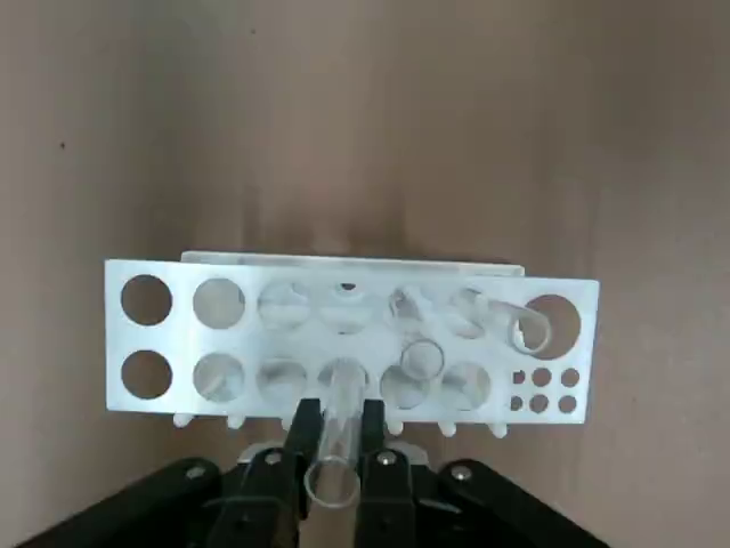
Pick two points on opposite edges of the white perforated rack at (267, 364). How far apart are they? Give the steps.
Physical size ~ 22.1 cm
Edge pixels: (106, 333), (591, 354)
Apparent size = sqrt((591 - 106)**2 + (354 - 333)**2) = 485 px
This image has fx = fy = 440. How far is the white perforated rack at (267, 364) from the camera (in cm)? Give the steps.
Depth = focal length * physical size / apparent size = 440 * 22.1 / 485 = 20.0 cm
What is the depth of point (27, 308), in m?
0.287
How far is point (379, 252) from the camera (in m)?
0.291
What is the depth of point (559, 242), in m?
0.294
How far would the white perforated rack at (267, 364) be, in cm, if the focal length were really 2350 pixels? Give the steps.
Depth = focal length * physical size / apparent size = 2350 * 22.1 / 485 = 107.1 cm
